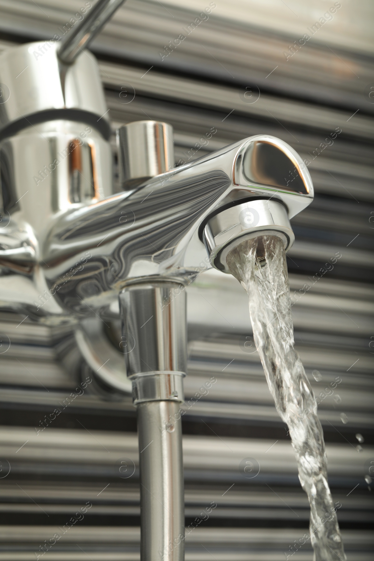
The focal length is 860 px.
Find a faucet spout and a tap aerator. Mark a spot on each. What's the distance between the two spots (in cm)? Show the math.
Faucet spout: at (170, 220), depth ≈ 29.2 cm
Tap aerator: at (245, 228), depth ≈ 27.3 cm
Offset in the image plane ≈ 2.4 cm
Depth offset = 29.2 - 27.3 = 1.9 cm
Total distance = sqrt(offset in the image plane^2 + depth offset^2) = sqrt(2.4^2 + 1.9^2) = 3.1 cm
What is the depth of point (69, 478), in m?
0.392
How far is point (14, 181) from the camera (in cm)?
34.5
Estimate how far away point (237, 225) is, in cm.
27.4
